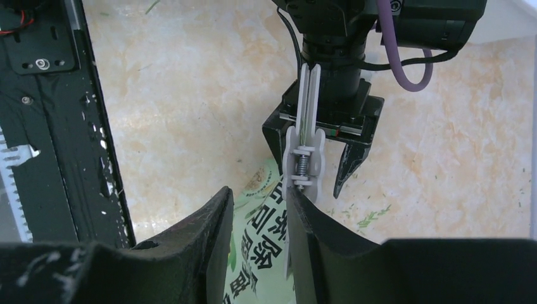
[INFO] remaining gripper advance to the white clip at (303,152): 41 mm
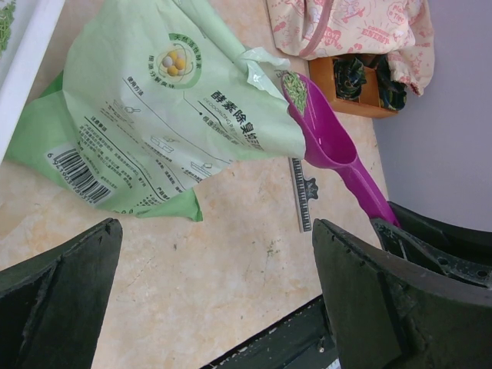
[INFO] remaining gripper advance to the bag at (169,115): 144 mm
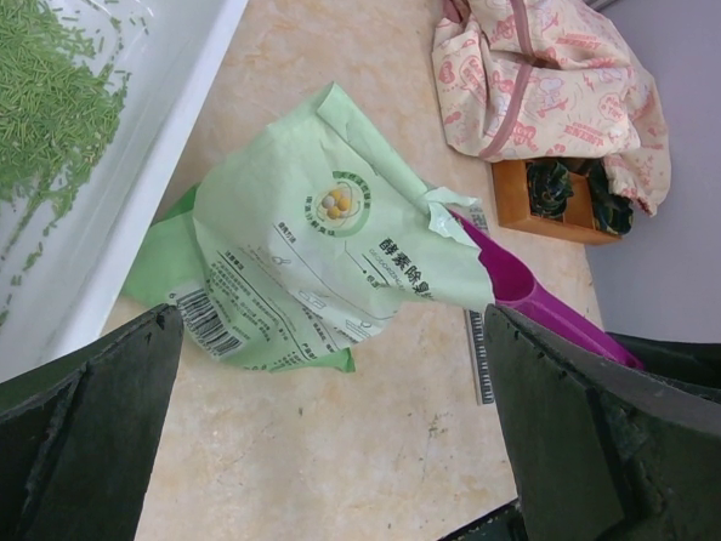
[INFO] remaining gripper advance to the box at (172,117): 189 mm
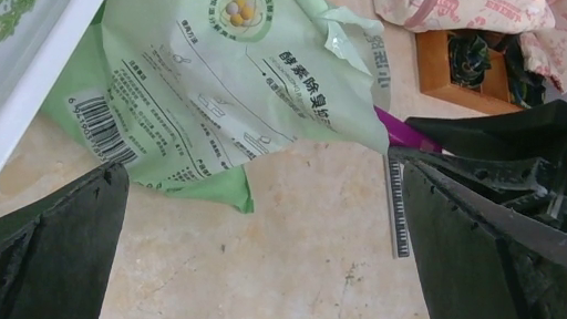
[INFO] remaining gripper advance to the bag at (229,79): 153 mm
